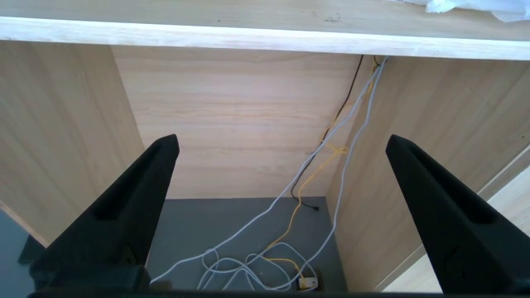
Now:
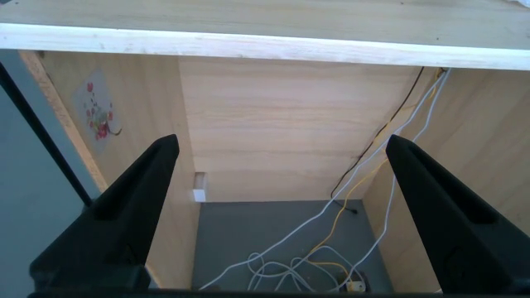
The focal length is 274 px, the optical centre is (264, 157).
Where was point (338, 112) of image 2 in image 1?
[283, 107]
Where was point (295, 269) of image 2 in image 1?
[248, 265]
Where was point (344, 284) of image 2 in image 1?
[296, 280]
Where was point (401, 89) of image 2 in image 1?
[343, 84]
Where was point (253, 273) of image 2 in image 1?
[206, 269]
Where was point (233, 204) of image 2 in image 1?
[195, 200]
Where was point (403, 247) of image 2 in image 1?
[354, 244]
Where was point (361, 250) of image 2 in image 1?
[318, 247]
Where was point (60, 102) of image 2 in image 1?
out of view
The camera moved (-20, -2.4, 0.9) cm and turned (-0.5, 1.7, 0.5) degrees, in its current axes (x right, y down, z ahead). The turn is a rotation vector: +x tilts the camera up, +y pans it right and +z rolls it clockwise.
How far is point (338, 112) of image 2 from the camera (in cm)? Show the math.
Same point in image 1: (283, 107)
Lens distortion: small
Without the rotation = (283, 107) rotated by (0.5, -1.7, -0.5) degrees = (274, 104)
Shift in x = 274 - 338 = -64 px
Pixels from centre = 274 - 264 = 10 px
Depth = (focal length * move right - pixels from centre * move ahead) / shift = (274 * (-20) - 10 * 0.9) / (-64) = (-5480 - 9) / (-64) = -5489 / (-64) = 85.8 cm
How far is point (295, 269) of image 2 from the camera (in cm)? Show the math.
Same point in image 1: (248, 265)
Lens distortion: small
Without the rotation = (248, 265) rotated by (0.5, -1.7, -0.5) degrees = (241, 263)
Shift in x = 241 - 295 = -54 px
Pixels from centre = 241 - 264 = -23 px
Depth = (focal length * move right - pixels from centre * move ahead) / shift = (274 * (-20) - (-23) * 0.9) / (-54) = (-5480 - (-20.7)) / (-54) = -5459.3 / (-54) = 101.1 cm
